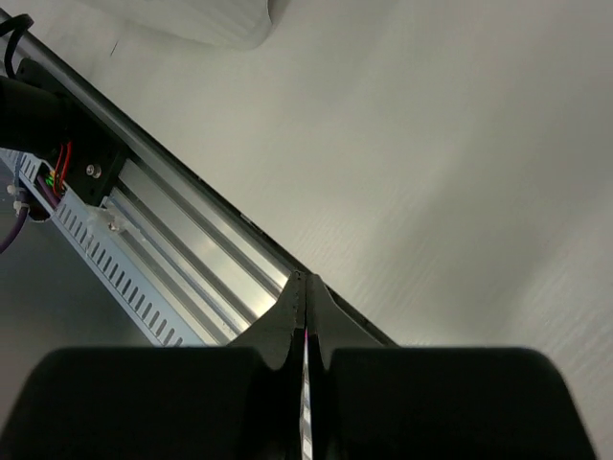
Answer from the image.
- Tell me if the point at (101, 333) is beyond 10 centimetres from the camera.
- yes
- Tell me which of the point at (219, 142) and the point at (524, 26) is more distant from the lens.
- the point at (219, 142)
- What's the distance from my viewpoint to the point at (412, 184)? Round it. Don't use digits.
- twenty-three centimetres
